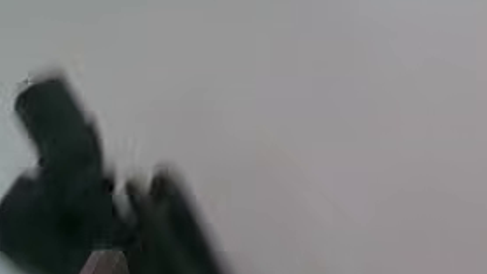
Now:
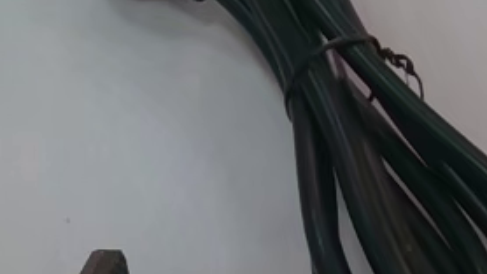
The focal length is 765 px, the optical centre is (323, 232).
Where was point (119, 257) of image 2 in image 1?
on the gripper
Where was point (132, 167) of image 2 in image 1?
out of view
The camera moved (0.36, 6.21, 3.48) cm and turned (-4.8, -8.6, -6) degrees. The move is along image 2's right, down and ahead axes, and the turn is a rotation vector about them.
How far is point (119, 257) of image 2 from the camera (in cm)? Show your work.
In image 1: it moves with the camera, so can't triangulate
Depth by eye ≈ 15.2 cm
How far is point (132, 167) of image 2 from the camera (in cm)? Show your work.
In image 1: out of view, so can't triangulate
Depth by eye ≈ 20.6 cm
